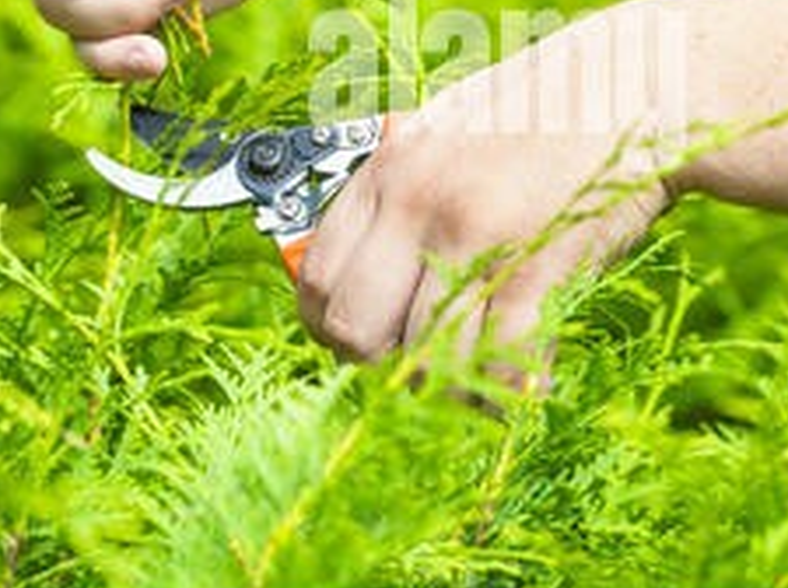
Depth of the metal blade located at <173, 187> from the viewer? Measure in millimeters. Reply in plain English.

The depth of the metal blade located at <173, 187> is 726 millimeters.

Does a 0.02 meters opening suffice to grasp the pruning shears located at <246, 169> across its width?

No.

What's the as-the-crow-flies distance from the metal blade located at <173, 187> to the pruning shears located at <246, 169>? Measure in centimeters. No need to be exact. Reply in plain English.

In the real scene, the metal blade located at <173, 187> and the pruning shears located at <246, 169> are separated by 3 centimeters, point to point.

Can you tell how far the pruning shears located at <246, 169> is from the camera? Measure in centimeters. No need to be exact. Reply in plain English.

In this image, the depth of the pruning shears located at <246, 169> is roughly 75 centimeters.

